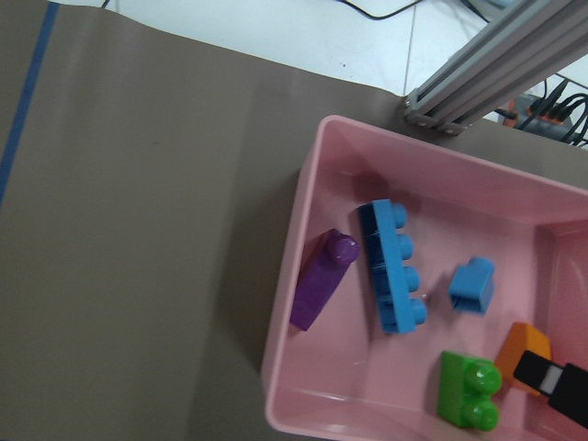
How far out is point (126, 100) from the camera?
410mm

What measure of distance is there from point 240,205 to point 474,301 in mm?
254

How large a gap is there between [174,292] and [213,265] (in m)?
0.043

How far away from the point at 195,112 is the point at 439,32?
0.407 metres

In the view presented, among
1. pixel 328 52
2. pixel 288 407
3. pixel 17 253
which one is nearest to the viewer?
pixel 288 407

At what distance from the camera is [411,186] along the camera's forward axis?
44.6 cm

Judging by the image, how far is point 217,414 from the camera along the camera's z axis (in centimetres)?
38.5

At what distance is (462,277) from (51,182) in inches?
15.86

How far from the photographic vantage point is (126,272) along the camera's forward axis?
0.387 meters

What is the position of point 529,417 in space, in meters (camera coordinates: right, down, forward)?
(0.248, 0.205, 0.448)

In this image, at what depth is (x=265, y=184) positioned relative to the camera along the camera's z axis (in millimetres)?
425

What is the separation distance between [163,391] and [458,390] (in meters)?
0.271

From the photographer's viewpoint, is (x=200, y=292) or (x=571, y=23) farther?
(x=200, y=292)

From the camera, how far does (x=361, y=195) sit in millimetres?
444

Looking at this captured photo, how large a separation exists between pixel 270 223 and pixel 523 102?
0.430m

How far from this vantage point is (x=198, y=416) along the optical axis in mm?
382

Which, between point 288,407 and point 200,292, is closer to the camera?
point 288,407

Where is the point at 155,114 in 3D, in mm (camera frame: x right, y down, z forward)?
(-134, -105, 414)

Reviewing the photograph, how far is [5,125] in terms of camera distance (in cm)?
38.4

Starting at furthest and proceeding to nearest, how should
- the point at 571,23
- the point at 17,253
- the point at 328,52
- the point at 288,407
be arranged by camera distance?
the point at 328,52 → the point at 17,253 → the point at 288,407 → the point at 571,23

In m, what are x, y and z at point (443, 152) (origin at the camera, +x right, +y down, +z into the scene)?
(0.125, -0.059, 0.359)

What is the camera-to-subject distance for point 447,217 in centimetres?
46.1

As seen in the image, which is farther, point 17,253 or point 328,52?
point 328,52
